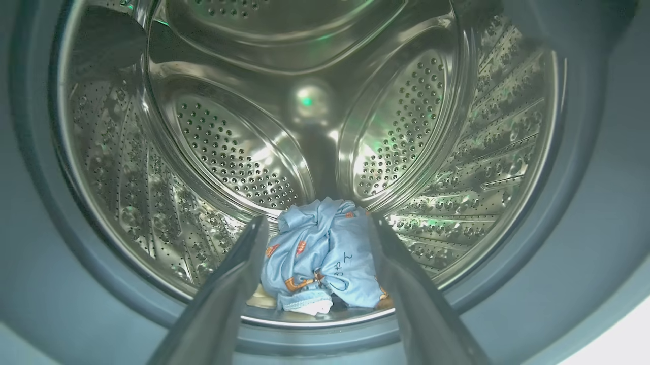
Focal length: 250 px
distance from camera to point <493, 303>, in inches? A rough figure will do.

7 inches

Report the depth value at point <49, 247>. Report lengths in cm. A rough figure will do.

12 centimetres

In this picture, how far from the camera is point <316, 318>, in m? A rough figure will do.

0.25 metres

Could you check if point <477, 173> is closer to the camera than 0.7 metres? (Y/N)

Y

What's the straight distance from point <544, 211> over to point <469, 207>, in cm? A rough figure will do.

19 centimetres

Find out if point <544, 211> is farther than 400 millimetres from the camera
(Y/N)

N

